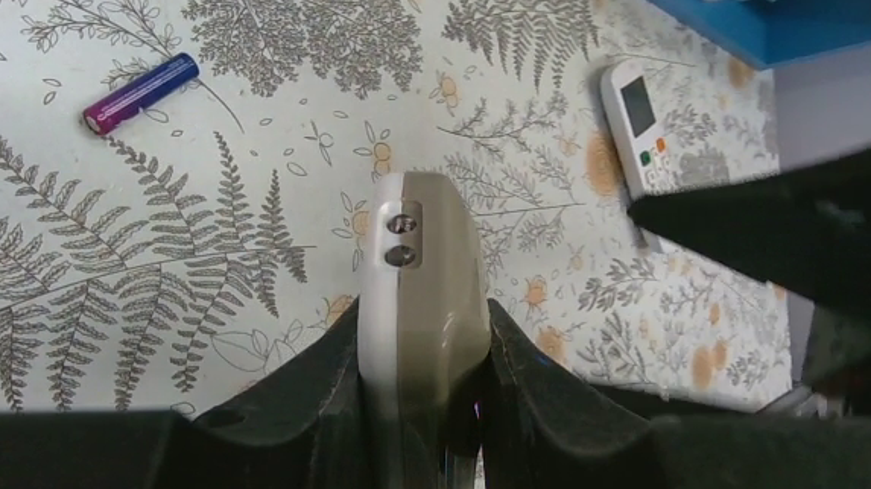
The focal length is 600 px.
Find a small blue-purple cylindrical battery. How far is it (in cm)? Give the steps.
Location: (104, 116)
Opposite edges: (88, 126), (195, 62)
Apparent size = sqrt((195 - 88)**2 + (126 - 62)**2) = 125 px
Real size ~ 4.4 cm
Depth = focal length * real size / apparent size = 600 * 4.4 / 125 = 21.1 cm
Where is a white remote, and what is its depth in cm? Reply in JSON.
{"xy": [637, 131], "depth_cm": 41.6}
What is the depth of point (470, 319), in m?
0.097
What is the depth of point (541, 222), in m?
0.371
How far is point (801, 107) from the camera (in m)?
0.697
